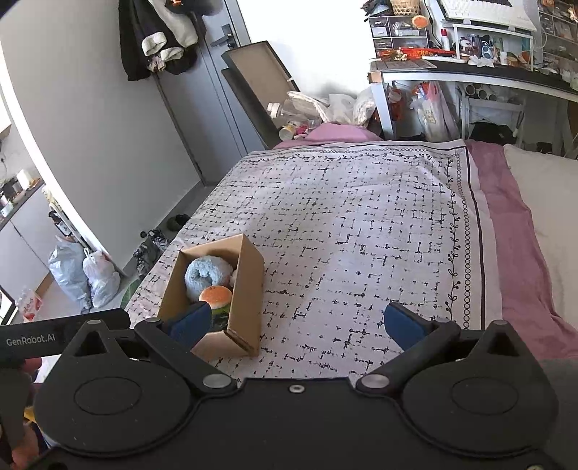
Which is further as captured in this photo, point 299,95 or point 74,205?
point 74,205

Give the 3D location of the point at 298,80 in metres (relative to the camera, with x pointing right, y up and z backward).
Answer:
(0.009, 0.782, -1.172)

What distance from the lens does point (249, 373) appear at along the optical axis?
1.216 feet

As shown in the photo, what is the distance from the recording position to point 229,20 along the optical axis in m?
1.003

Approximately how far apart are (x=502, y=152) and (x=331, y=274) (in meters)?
0.599

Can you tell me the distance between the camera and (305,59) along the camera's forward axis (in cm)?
107.9

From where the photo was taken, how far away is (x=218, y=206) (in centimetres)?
75.4

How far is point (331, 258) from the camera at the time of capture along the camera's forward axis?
0.487 m

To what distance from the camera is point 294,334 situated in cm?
40.0

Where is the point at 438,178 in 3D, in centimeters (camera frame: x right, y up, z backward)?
(33.8, 14.4, -57.1)

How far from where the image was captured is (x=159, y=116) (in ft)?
4.908

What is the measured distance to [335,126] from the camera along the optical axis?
0.902m

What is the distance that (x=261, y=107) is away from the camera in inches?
38.49

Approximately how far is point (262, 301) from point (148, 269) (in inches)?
45.04

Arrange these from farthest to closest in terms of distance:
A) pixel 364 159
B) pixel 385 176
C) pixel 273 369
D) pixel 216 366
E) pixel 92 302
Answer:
1. pixel 92 302
2. pixel 364 159
3. pixel 385 176
4. pixel 216 366
5. pixel 273 369

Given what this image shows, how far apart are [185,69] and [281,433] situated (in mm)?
1679

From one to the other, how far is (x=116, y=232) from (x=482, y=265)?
167.4 cm

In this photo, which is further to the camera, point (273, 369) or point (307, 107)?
point (307, 107)

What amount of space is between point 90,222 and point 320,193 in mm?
1307

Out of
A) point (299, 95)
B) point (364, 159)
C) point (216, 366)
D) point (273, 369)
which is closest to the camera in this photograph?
point (273, 369)

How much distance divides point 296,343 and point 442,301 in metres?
0.232

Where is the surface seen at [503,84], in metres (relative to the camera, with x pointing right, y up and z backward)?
(0.591, 0.442, -0.502)

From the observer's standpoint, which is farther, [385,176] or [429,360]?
[385,176]
